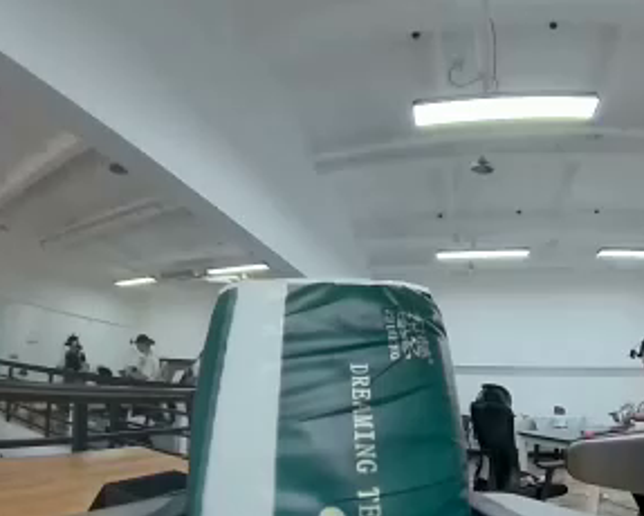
### For this image, determine the depth of point column 79, row 115. I need it in centimetres. Round it.
About 134 centimetres

### Say whether point column 315, row 395 is located less than 5 centimetres from the camera that shot this.
No

### How far is it from point column 378, row 467 over to point column 146, row 483? I need it in centimetres. Round it.
About 75 centimetres

### Can you see whether point column 146, row 483 or point column 144, row 268 is farther from the camera?
Point column 144, row 268

### What's the camera depth reading for point column 378, row 467? I need it in centimetres. Round it.
About 7 centimetres

### Point column 146, row 252 is it farther from camera than point column 283, row 389?
Yes

### How far is point column 315, row 395 from point column 283, row 389? I need it in centimetres. Round it.
About 1 centimetre

